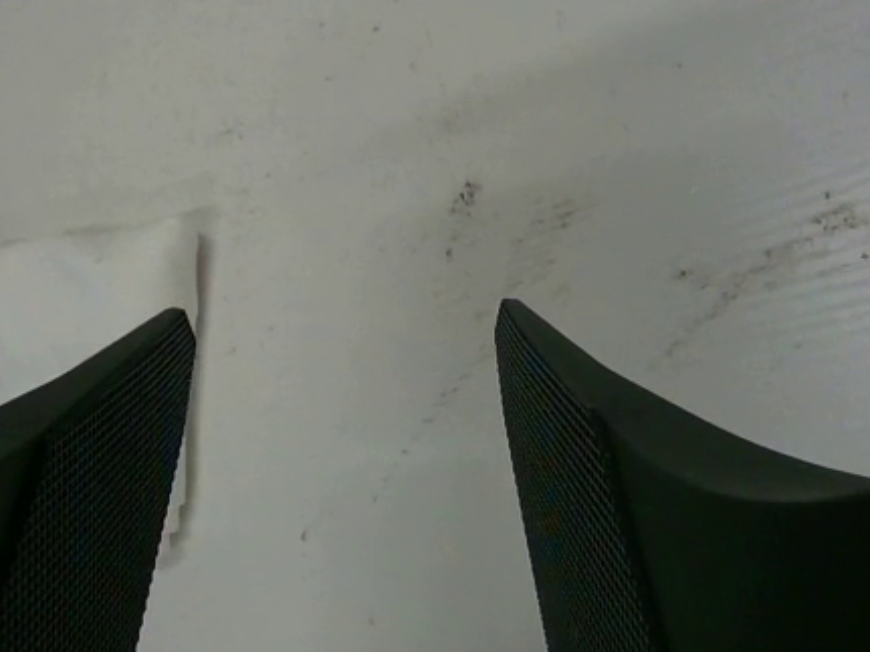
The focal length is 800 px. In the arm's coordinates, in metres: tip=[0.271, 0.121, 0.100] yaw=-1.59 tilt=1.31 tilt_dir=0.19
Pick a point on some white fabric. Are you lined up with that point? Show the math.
White fabric: pixel (23, 311)
Where the gripper would land if it went straight down: (546, 376)
Error right in the image: about -0.259 m
Error up in the image: about 0.059 m
Image right, in the arm's axes = (cos(yaw), sin(yaw)) = (cos(-1.59), sin(-1.59)) = (-0.019, -1.000)
Image up, in the arm's axes = (-sin(yaw), cos(yaw)) = (1.000, -0.019)
Move = error right * image right + error up * image up = -0.259 * (-0.019, -1.000) + 0.059 * (1.000, -0.019) = (0.064, 0.258) m
Target = tip + move = (0.271, 0.121) + (0.064, 0.258) = (0.335, 0.379) m
Length of the move = sqrt(0.064^2 + 0.258^2) = 0.266 m
Lined up (within 0.02 m)? 0.266 >= 0.02, so no
